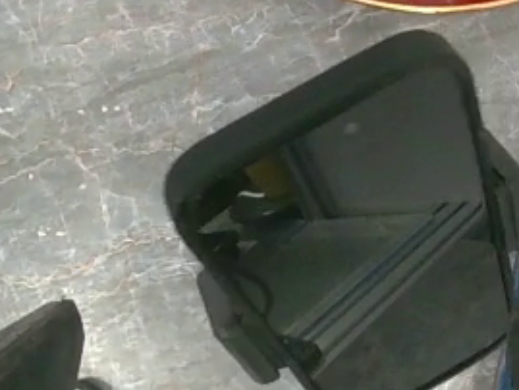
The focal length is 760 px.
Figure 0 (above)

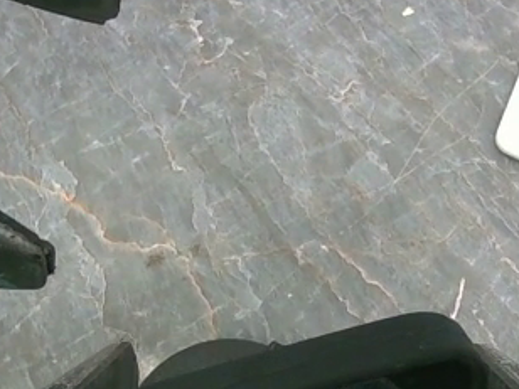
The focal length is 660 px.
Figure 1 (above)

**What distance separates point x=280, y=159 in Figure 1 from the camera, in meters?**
0.418

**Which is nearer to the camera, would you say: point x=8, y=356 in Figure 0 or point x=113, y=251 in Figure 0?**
point x=8, y=356 in Figure 0

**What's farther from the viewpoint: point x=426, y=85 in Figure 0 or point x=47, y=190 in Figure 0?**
point x=47, y=190 in Figure 0

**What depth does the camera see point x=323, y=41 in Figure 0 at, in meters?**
0.421

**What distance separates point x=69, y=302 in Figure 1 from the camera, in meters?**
0.371

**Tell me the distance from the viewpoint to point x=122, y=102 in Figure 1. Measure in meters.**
0.430

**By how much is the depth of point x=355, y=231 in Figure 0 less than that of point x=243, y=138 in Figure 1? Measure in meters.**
0.234

